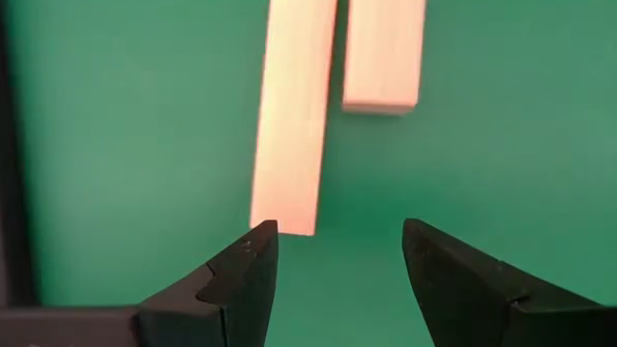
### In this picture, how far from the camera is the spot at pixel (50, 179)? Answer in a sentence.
The spot at pixel (50, 179) is at a depth of 6.6 inches.

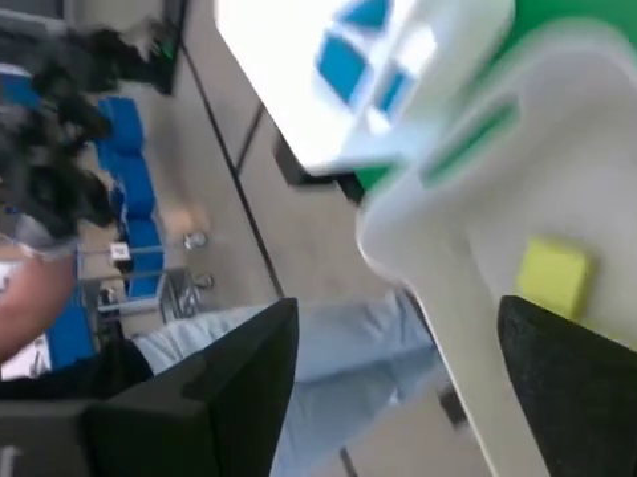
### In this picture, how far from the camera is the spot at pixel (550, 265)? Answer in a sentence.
The spot at pixel (550, 265) is at a depth of 8.0 inches.

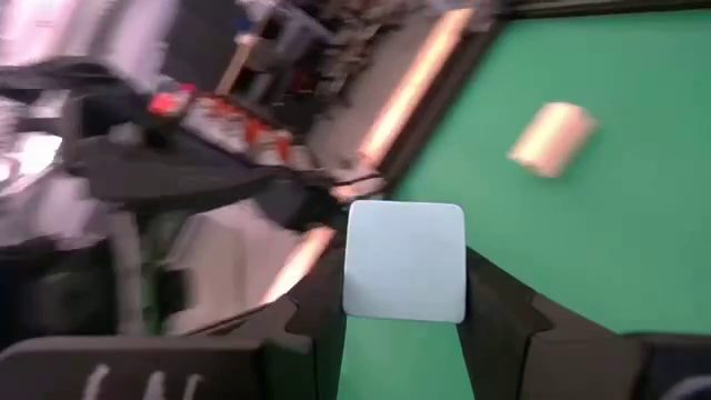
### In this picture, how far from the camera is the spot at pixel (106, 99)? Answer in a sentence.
The spot at pixel (106, 99) is at a depth of 6.4 inches.

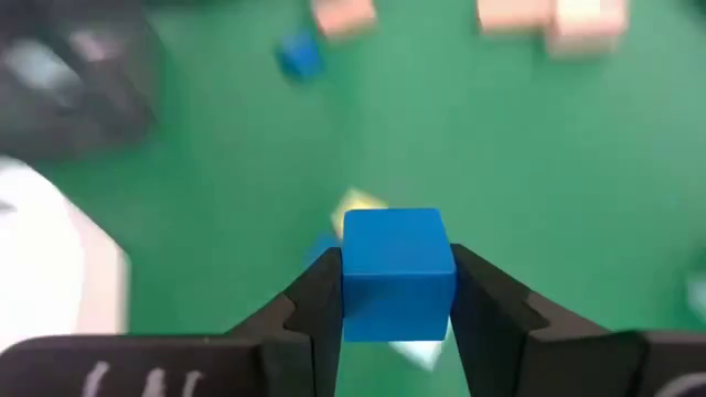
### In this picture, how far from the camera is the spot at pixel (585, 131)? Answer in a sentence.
The spot at pixel (585, 131) is at a depth of 11.4 inches.

